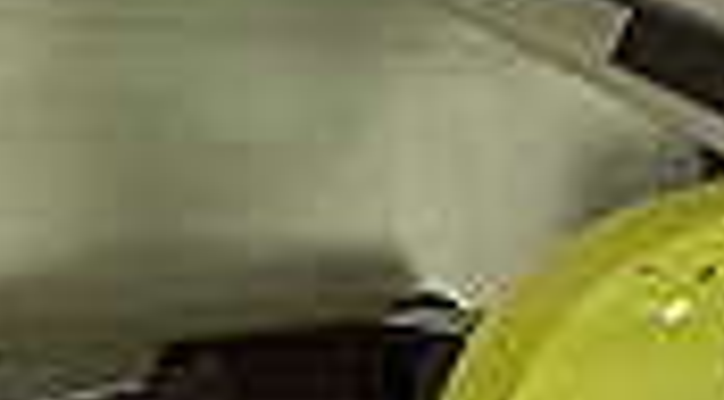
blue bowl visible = No.
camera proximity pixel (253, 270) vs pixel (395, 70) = pixel (253, 270)
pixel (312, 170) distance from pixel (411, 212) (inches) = 7.1
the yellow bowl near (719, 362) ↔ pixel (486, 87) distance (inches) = 41.4
